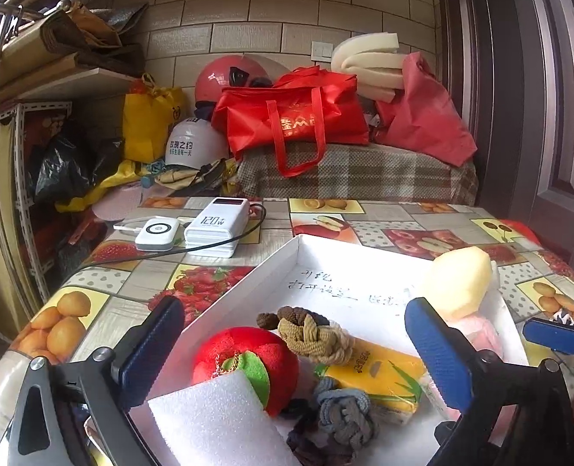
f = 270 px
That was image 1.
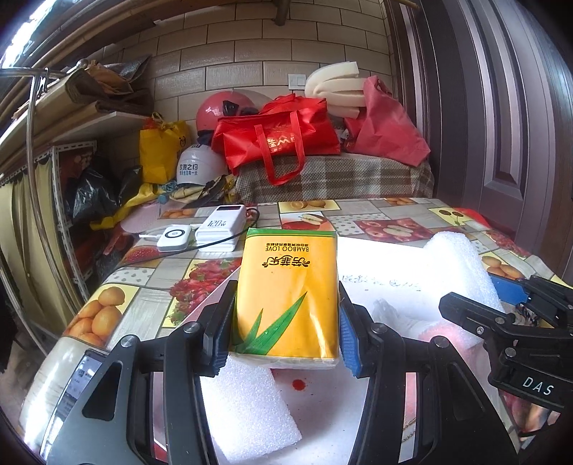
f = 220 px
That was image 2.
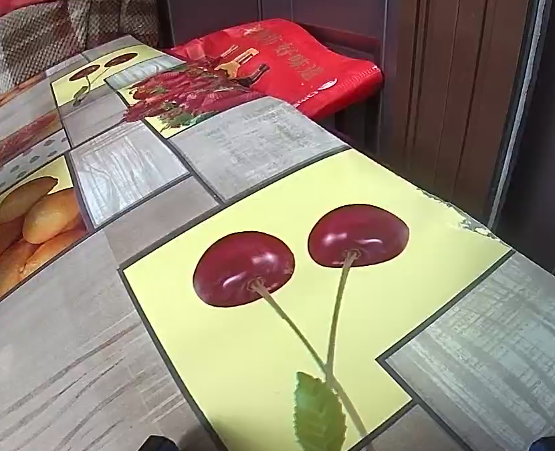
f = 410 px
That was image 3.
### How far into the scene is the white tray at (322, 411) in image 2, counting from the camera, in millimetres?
approximately 119 millimetres

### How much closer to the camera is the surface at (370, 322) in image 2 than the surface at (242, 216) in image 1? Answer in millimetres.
325 millimetres

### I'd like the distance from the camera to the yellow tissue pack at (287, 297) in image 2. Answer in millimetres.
approximately 96 millimetres

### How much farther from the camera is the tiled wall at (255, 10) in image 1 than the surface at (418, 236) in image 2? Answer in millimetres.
370 millimetres

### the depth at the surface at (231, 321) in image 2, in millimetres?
approximately 91 millimetres

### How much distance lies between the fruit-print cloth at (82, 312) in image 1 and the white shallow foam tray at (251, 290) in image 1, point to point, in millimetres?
approximately 183 millimetres

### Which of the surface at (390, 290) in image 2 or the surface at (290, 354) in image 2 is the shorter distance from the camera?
the surface at (290, 354) in image 2

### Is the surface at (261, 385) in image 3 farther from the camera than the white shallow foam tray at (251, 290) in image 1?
no

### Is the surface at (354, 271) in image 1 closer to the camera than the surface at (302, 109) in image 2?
yes

